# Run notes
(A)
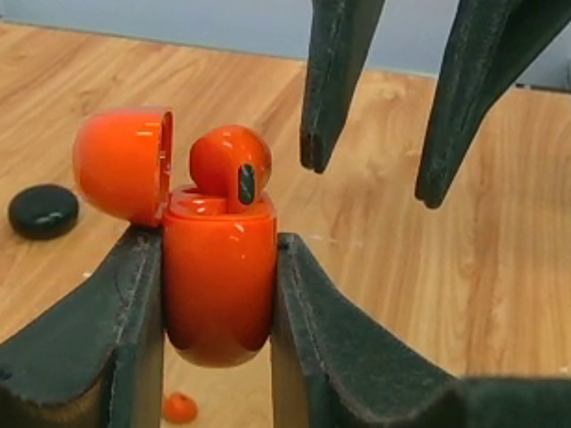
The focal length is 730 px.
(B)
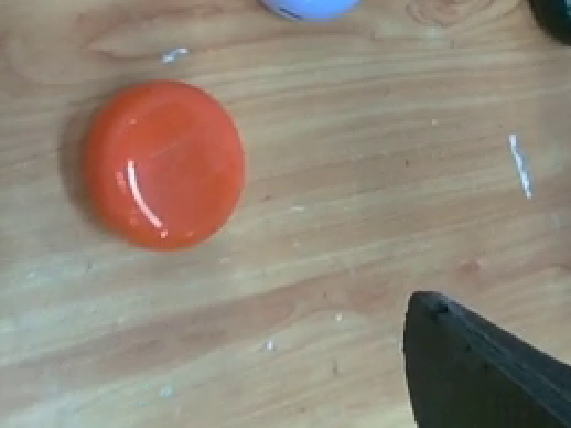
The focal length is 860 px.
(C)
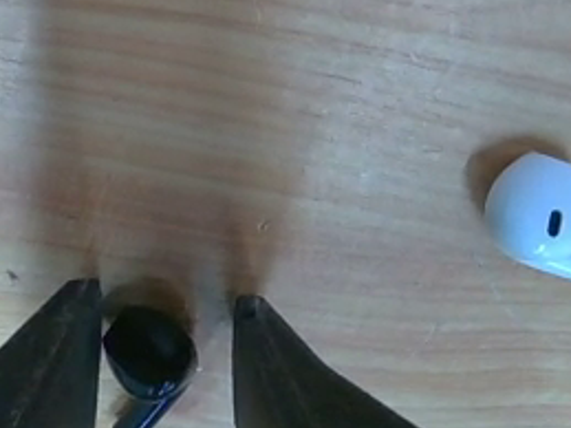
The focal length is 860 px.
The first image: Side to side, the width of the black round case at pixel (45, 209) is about 4.8 centimeters.
